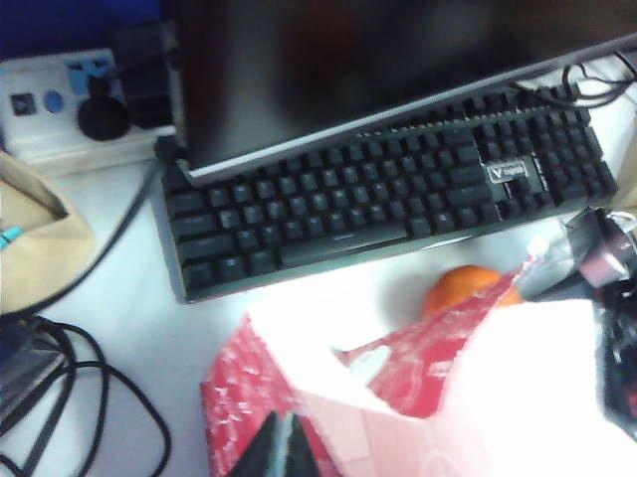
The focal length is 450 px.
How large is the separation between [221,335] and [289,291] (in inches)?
2.59

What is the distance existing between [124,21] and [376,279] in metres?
0.313

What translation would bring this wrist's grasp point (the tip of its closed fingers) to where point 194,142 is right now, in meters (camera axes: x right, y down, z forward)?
(-0.056, -0.086, 0.129)

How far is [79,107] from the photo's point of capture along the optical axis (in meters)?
0.353

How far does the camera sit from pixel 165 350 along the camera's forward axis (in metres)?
0.347

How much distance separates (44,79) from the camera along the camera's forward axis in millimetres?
362

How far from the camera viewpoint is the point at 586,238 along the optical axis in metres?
0.345

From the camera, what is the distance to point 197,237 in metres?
0.350

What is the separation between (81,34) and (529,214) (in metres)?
0.430

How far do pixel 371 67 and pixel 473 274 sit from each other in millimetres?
204

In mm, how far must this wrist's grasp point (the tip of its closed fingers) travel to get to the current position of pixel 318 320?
291

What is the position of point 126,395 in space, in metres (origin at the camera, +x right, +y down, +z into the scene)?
(-0.145, 0.113, 0.330)

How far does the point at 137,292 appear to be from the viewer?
35.6 cm

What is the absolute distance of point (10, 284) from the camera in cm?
31.4

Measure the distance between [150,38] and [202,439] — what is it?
314mm

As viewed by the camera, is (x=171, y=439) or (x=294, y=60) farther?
(x=171, y=439)

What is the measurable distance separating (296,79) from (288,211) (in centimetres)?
16.6

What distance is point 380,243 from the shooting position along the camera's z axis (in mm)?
389

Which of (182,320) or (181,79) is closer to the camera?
(181,79)

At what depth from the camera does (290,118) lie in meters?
0.243

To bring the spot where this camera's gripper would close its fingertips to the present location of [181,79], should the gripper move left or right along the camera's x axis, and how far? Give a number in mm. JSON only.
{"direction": "left", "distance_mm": 50}

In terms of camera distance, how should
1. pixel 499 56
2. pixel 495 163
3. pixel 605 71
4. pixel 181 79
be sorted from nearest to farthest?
1. pixel 181 79
2. pixel 499 56
3. pixel 495 163
4. pixel 605 71

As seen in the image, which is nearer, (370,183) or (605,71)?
(370,183)

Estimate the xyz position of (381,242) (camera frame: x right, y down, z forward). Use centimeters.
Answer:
(4.7, 0.3, 38.8)

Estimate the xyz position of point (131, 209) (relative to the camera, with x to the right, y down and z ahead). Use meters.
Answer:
(-0.162, -0.025, 0.377)

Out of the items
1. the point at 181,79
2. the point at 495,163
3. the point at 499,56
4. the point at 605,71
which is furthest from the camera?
the point at 605,71

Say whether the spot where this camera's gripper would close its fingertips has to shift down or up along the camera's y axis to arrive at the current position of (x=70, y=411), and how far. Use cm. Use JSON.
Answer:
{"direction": "down", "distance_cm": 8.3}
